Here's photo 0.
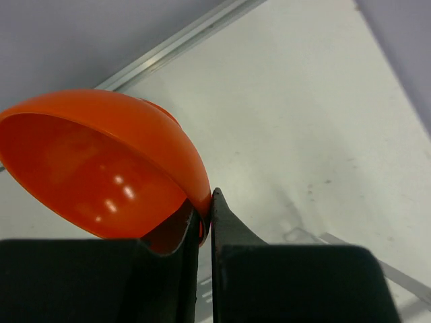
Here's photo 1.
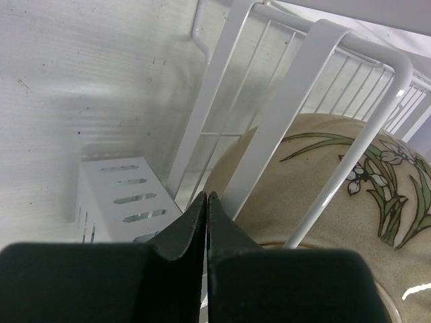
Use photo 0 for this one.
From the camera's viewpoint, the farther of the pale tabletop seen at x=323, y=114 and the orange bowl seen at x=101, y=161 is the pale tabletop.
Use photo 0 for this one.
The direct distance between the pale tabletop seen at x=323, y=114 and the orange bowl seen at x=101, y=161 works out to 39 centimeters.
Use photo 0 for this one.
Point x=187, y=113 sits 43 centimeters from the camera.
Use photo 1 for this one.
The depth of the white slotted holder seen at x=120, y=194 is 17 centimeters.
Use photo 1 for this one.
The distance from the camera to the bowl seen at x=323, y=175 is 14 centimeters.
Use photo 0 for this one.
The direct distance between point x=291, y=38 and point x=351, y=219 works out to 34 centimeters.
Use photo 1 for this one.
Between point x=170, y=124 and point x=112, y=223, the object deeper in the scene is point x=170, y=124.
